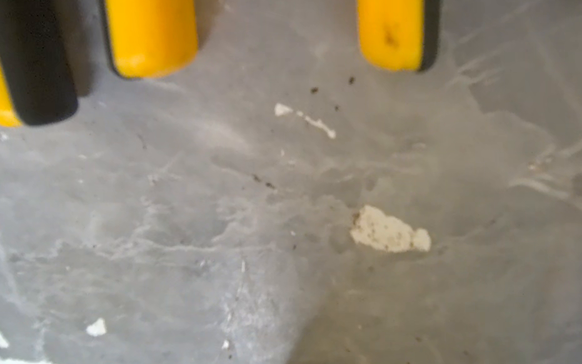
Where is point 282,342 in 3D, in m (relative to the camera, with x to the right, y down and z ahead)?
(-0.001, 0.033, 0.091)

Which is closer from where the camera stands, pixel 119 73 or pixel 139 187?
pixel 119 73

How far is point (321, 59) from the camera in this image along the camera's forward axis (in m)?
0.073

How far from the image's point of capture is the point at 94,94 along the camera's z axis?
0.274 feet

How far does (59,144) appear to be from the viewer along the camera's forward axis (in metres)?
0.088

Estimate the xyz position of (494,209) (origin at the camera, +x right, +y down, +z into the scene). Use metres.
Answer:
(0.037, 0.005, 0.075)

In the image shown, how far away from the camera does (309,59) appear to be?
0.074m

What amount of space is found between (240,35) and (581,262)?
0.238 feet

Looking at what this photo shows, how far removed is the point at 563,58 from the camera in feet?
0.216

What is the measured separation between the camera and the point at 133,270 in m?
0.094

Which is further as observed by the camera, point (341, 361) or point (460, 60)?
point (341, 361)

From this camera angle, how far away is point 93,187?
0.089 m

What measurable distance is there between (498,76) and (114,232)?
8.0 cm

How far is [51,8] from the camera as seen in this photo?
74 millimetres

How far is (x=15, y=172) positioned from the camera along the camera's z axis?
9.2 cm

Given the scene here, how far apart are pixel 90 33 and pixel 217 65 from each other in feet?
0.080

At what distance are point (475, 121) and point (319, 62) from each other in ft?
0.093

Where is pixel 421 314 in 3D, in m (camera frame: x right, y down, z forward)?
(0.027, 0.025, 0.083)

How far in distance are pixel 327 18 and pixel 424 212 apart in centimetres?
3.7
